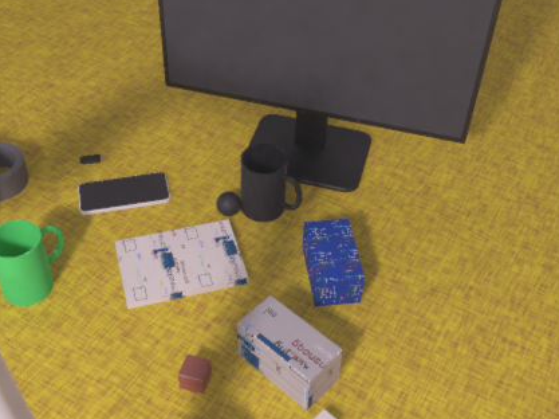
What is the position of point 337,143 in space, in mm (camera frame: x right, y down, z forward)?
(109, -125, 1454)

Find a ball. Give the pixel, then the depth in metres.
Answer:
(228, 203), 1.294 metres

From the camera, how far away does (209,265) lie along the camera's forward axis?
122.9 cm

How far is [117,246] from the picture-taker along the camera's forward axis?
1.251 m

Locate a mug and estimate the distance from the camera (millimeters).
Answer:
(28, 269), 1129 millimeters

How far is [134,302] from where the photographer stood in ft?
3.857

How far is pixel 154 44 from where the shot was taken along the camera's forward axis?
1682mm

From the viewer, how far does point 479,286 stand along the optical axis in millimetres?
1234

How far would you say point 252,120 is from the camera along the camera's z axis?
4.954 ft

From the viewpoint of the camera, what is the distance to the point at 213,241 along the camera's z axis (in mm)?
1265

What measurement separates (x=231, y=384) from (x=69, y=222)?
16.56 inches

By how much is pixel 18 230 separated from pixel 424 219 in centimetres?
66.7

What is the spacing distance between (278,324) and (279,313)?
19 mm

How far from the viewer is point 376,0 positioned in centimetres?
118.4

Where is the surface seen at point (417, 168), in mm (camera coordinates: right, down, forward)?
(255, -76, 1426)
